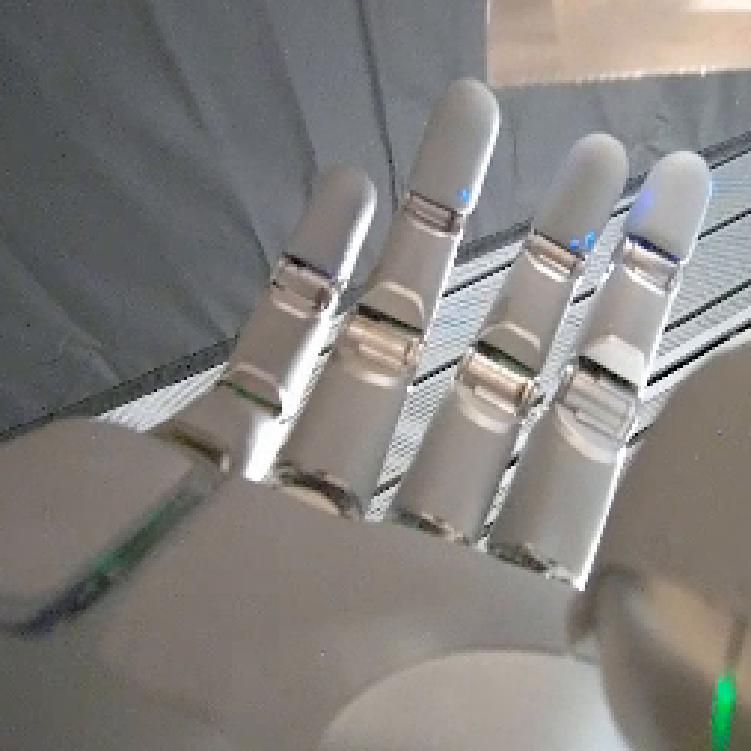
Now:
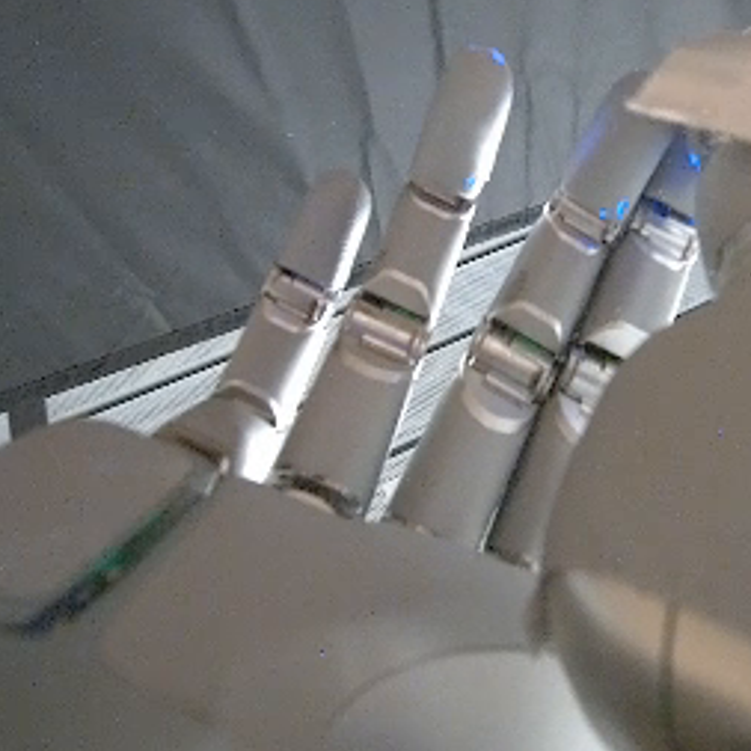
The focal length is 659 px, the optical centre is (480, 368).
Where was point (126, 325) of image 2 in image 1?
[72, 380]
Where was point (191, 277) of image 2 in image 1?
[139, 327]
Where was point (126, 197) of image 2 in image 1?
[72, 252]
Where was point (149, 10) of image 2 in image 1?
[88, 65]
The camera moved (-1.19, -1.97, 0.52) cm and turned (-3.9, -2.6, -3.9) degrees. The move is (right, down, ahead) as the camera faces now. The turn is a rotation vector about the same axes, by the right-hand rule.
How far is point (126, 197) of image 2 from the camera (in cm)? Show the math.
In image 1: (72, 252)
Lens distortion: small, but non-square pixels can throw off triangulation
Estimated depth ≈ 61.7 cm
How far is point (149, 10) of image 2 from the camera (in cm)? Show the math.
In image 1: (88, 65)
Lens distortion: small, but non-square pixels can throw off triangulation
Estimated depth ≈ 50.4 cm
